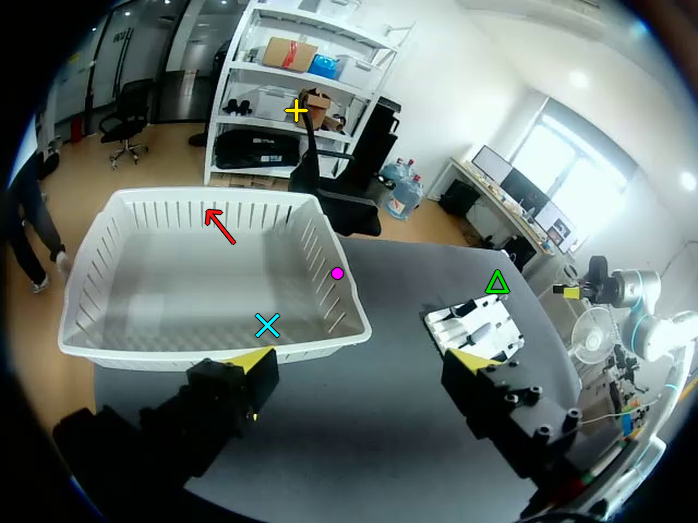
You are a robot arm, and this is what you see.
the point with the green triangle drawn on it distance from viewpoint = 615 mm
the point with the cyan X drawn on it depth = 260 mm
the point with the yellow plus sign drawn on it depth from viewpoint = 1372 mm
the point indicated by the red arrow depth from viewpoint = 287 mm
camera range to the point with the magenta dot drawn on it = 276 mm
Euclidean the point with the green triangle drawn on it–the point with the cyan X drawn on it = 646 mm
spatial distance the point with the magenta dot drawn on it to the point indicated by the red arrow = 225 mm
